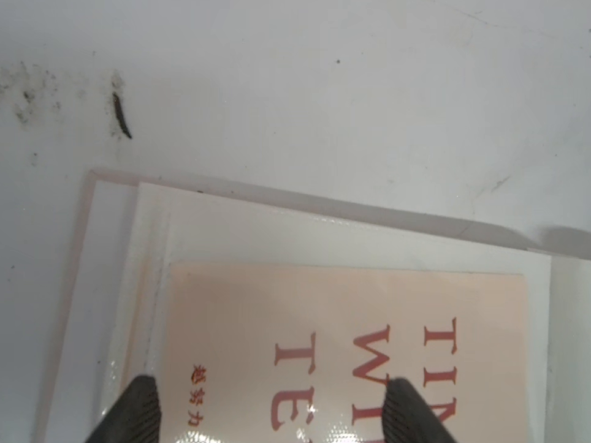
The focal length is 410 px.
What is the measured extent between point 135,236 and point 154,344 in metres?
0.03

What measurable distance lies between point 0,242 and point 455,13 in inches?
7.59

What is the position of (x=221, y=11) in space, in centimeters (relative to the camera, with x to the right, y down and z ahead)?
(-2.7, -7.0, 13.9)

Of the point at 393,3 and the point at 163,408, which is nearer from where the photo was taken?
the point at 163,408

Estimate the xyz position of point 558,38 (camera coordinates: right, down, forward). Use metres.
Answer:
(0.134, -0.088, 0.206)

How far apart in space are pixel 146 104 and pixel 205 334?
7.1 centimetres

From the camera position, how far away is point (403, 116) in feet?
0.55

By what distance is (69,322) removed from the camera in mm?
123

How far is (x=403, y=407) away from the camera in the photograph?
0.09 m

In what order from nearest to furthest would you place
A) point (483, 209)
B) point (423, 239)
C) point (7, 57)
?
point (7, 57) < point (423, 239) < point (483, 209)

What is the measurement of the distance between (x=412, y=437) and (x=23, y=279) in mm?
109

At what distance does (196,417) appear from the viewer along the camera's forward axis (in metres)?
0.13

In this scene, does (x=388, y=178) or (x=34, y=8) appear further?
(x=388, y=178)

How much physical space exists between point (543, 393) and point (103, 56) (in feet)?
0.70

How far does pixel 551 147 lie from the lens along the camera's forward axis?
202 mm

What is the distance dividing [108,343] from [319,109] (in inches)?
4.02

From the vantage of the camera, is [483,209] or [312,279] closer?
[312,279]

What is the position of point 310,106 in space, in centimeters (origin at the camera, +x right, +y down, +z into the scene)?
(0.5, -4.1, 15.3)

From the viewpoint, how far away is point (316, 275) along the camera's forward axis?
0.15m

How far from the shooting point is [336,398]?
5.91 inches

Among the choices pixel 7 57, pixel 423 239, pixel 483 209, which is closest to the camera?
pixel 7 57

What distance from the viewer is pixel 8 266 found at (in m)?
0.12

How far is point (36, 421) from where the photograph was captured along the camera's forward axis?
12.2cm
